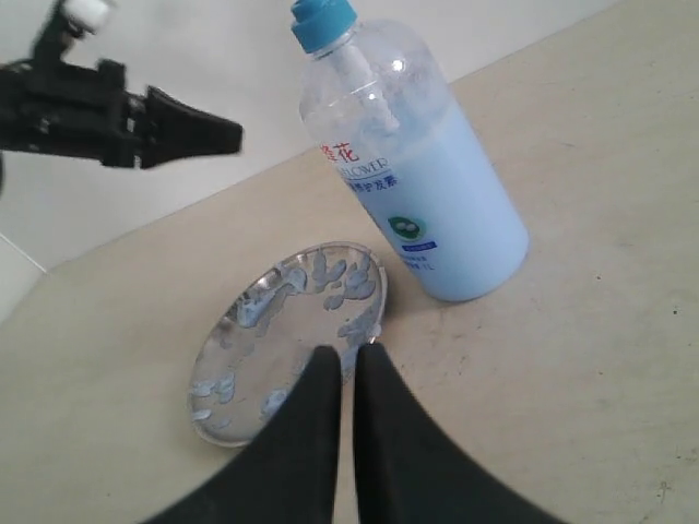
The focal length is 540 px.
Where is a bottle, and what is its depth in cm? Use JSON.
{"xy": [431, 197], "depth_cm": 32.6}
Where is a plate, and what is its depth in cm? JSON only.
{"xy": [285, 333], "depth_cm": 47.2}
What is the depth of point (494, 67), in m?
0.625
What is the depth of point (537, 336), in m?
0.325
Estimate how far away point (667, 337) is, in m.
0.280
